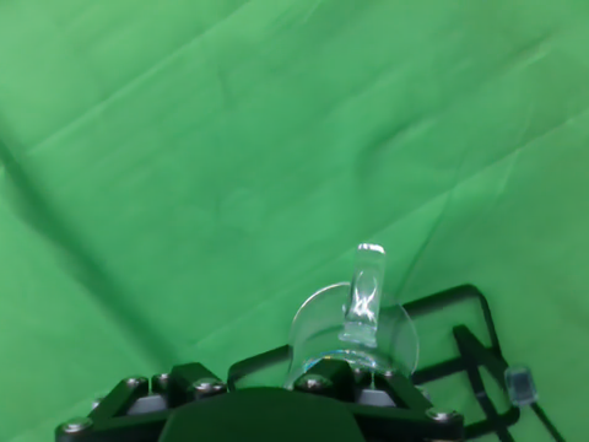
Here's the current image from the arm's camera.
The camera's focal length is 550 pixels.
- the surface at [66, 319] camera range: 0.410 m
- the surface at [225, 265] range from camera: 0.405 m
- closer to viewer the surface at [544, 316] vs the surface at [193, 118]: the surface at [193, 118]
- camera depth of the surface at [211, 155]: 0.379 m
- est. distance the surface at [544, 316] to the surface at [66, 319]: 0.359 m
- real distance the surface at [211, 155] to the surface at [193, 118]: 0.028 m
